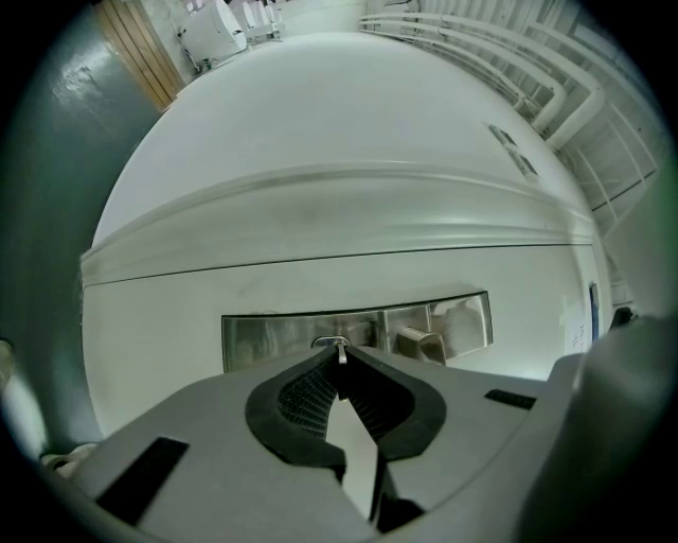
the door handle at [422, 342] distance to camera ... 4.3 in.
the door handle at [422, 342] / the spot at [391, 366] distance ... 1.9 in.
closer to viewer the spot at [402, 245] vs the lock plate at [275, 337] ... The lock plate at [275, 337].
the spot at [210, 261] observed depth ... 6.6 in.
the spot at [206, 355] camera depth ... 5.9 in.
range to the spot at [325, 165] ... 7.1 in.
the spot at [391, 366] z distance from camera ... 3.0 in.
